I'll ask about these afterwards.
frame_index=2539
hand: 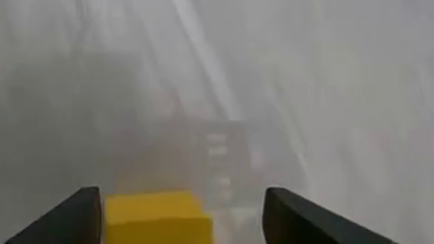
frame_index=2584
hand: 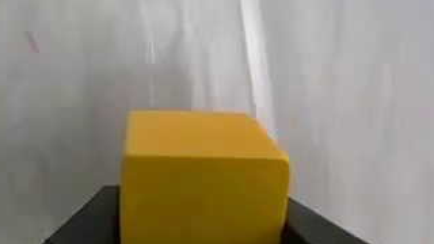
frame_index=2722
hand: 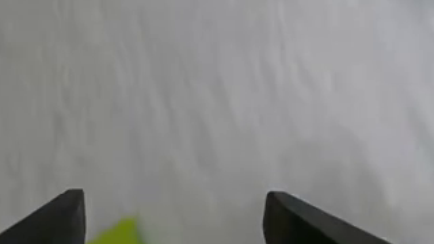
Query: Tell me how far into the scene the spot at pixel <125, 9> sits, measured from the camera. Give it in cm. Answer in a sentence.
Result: It's 25.8 cm away.
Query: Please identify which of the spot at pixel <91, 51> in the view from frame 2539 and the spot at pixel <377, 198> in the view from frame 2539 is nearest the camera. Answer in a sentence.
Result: That would be the spot at pixel <91, 51> in the view from frame 2539.
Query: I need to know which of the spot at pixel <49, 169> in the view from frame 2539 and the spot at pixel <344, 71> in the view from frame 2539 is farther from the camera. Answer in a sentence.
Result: The spot at pixel <344, 71> in the view from frame 2539 lies farther out.
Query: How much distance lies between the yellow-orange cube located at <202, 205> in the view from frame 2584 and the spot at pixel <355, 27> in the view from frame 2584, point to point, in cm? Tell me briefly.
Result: Around 8.7 cm.
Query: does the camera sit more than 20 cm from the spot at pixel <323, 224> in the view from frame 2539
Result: no
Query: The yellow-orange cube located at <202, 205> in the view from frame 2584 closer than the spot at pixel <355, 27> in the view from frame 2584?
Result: yes
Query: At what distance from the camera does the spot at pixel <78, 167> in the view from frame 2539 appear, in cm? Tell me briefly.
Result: Around 14.3 cm.
